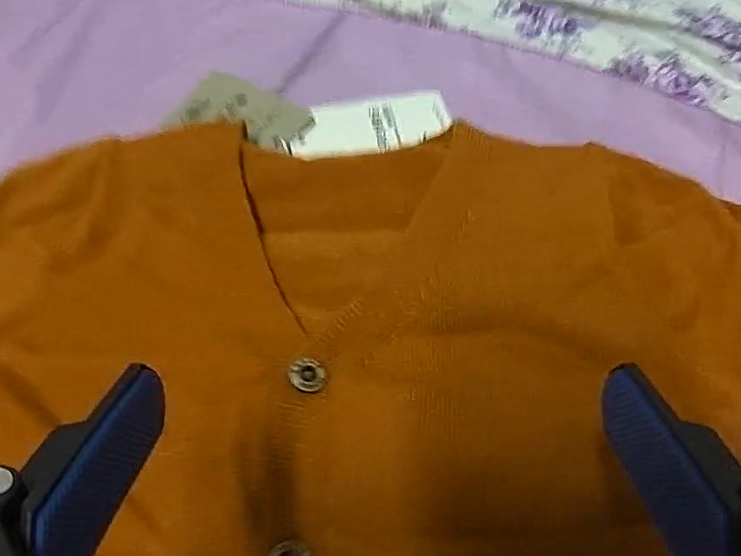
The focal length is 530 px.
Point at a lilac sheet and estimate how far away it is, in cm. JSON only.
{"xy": [2, 68], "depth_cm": 32.3}
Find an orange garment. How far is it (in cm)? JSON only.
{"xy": [468, 283], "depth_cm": 19.5}
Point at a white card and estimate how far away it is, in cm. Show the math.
Position in the image: (396, 119)
Edge pixels: (302, 135), (449, 115)
Apparent size = √((449 − 302)² + (135 − 115)²) = 148 px
True size ≈ 7.9 cm
Depth = focal length × true size ÷ apparent size = 530 × 7.9 ÷ 148 = 28.3 cm
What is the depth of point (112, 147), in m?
0.252
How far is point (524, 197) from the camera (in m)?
0.225
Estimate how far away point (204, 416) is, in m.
0.166
